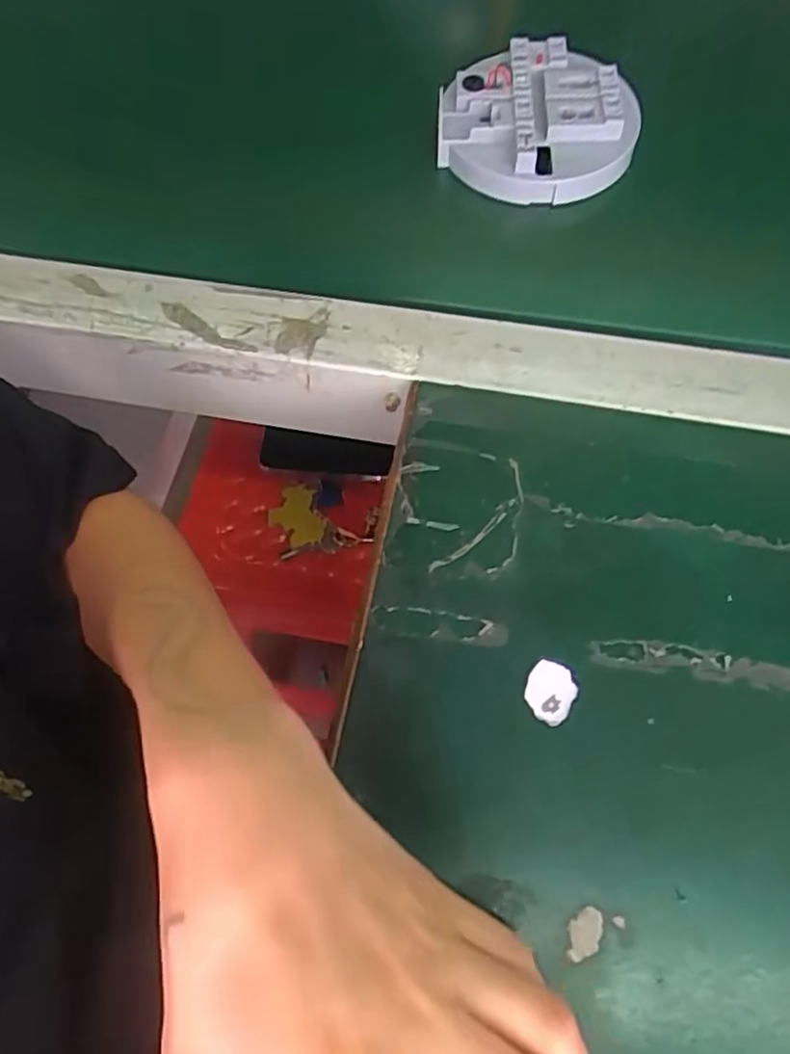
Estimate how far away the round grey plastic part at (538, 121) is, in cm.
35.5
